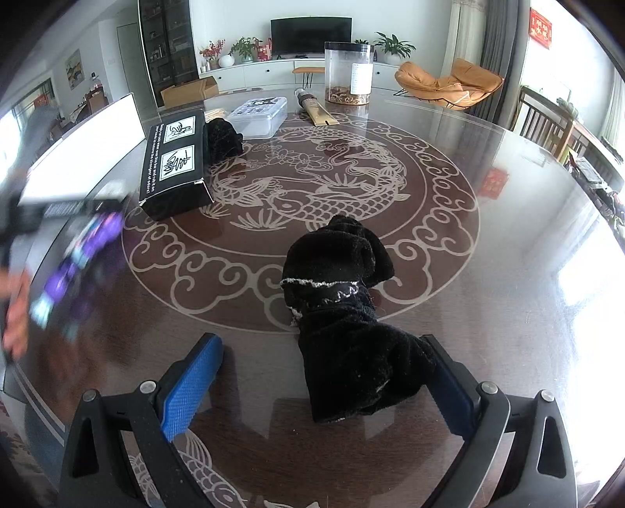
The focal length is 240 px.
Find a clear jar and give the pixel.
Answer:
(347, 72)

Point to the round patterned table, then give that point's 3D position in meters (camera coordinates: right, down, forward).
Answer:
(488, 273), at (0.124, 0.005, 0.141)

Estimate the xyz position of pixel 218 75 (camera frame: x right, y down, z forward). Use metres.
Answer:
(-1.179, -2.315, 2.025)

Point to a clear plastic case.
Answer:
[259,113]

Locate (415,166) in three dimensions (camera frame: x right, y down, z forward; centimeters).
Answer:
(10.3, -10.5, 22.0)

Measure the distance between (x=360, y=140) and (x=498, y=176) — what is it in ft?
0.614

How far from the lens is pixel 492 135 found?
1.082 feet

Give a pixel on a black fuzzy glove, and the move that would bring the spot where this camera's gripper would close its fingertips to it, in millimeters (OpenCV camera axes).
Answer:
(344, 308), offset (10, -20, -35)

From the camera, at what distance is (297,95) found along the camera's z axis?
0.328 meters

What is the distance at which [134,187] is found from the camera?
214 millimetres

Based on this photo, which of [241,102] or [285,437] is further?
[241,102]

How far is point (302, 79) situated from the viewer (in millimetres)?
2029

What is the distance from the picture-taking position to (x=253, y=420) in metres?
0.094

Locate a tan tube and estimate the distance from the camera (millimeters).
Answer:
[316,109], 291 millimeters

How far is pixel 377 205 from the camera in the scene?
179 mm

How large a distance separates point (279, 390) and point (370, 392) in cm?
4.9

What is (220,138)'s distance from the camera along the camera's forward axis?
0.208 m

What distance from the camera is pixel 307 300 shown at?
9.9cm

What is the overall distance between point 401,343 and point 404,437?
5.4 cm

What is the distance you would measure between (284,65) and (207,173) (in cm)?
275.6

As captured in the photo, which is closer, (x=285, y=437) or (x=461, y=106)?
(x=285, y=437)

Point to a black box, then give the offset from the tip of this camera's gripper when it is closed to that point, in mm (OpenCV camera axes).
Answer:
[175,164], offset (-113, -118, 26)

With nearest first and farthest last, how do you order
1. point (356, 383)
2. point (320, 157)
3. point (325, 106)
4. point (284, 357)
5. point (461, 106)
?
point (356, 383)
point (284, 357)
point (320, 157)
point (325, 106)
point (461, 106)
